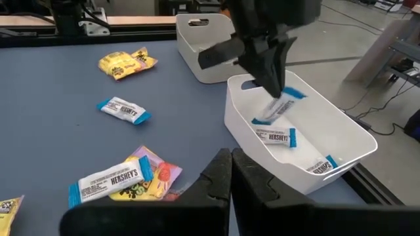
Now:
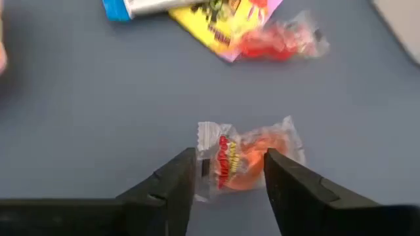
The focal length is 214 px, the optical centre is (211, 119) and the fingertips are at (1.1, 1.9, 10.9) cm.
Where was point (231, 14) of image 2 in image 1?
[145, 190]
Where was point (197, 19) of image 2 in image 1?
[124, 197]
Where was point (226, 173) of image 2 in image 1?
out of view
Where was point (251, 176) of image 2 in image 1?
out of view
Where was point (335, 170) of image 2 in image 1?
out of view
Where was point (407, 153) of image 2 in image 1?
out of view
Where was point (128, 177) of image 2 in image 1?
out of view
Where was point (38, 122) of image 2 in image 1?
out of view
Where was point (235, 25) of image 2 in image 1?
[148, 195]
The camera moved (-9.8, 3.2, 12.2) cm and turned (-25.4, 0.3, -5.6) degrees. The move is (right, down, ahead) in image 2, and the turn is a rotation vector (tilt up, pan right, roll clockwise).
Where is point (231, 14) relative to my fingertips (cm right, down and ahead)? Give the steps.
Same point in image 1: (145, 190)
Lens distortion: small
Corrected for the turn = (145, 190) rotated by (25.4, -0.3, 5.6) degrees = (144, 86)
Parallax in x = 144 − 231 = -87 px
Pixels from centre = 144 − 211 = -67 px
Depth = (focal length × move right − pixels from centre × move ahead) ÷ parallax = (214 × (-9.8) − (-67) × 12.2) ÷ (-87) = (-2097.2 − (-817.4)) ÷ (-87) = -1279.8 ÷ (-87) = 14.7 cm
Right of the camera = (x − centre x) × depth ÷ focal length = (231 − 211) × 14.7 ÷ 214 = 1.4 cm
Down from the camera = (y − centre y) × depth ÷ focal length = (14 − 119) × 14.7 ÷ 214 = -7.2 cm
From the fingertips = (right, down, depth) − fingertips = (1.4, -7.2, 14.7) − (1.1, 1.9, 10.9) = (0.3, -9.1, 3.8) cm
If I closed now, would that point be between the fingertips? no
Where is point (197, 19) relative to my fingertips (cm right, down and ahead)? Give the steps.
Same point in image 1: (124, 197)
Lens distortion: small
Corrected for the turn = (124, 197) rotated by (25.4, -0.3, 5.6) degrees = (125, 91)
Parallax in x = 125 − 197 = -72 px
Pixels from centre = 125 − 211 = -86 px
Depth = (focal length × move right − pixels from centre × move ahead) ÷ parallax = (214 × (-9.8) − (-86) × 12.2) ÷ (-72) = (-2097.2 − (-1049.2)) ÷ (-72) = -1048 ÷ (-72) = 14.6 cm
Right of the camera = (x − centre x) × depth ÷ focal length = (197 − 211) × 14.6 ÷ 214 = -1.0 cm
Down from the camera = (y − centre y) × depth ÷ focal length = (19 − 119) × 14.6 ÷ 214 = -6.8 cm
From the fingertips = (right, down, depth) − fingertips = (-1.0, -6.8, 14.6) − (1.1, 1.9, 10.9) = (-2.1, -8.7, 3.7) cm
If I closed now, would that point be between the fingertips? no
